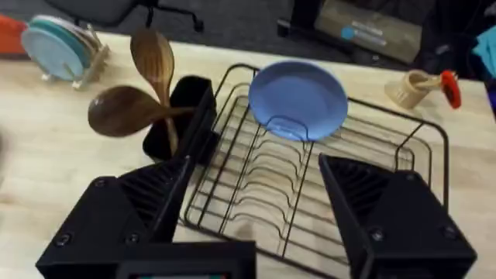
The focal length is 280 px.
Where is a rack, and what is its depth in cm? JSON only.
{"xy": [259, 201], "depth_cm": 51.1}
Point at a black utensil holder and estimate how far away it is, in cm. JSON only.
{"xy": [191, 94], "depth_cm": 49.8}
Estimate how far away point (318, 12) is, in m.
1.888
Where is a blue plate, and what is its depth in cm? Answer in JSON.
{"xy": [297, 95], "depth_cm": 51.4}
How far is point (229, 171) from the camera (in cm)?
53.3
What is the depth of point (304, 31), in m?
1.886
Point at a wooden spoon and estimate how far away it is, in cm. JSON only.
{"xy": [125, 109], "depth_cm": 33.4}
